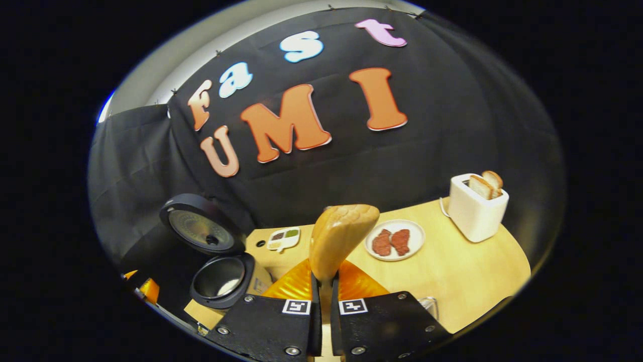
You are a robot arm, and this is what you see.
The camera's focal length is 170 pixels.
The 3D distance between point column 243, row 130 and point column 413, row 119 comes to 73.2 centimeters.
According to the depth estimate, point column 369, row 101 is 50.1 centimeters from the camera.
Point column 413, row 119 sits 48.7 centimeters from the camera.
